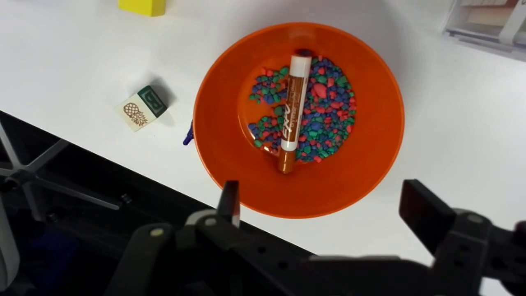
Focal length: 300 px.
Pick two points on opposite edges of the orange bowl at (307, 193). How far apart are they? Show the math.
Actual size ≈ 17.2 cm
Edges: (193, 120), (403, 120)
Apparent size = 403 - 193 = 210 px
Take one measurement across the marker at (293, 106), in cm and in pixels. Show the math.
Actual size ≈ 12.5 cm
Edges: (284, 173), (302, 50)
Apparent size = √((302 - 284)² + (173 - 50)²) = 124 px
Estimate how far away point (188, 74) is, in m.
0.30
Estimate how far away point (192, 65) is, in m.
0.30
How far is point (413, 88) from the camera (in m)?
0.29
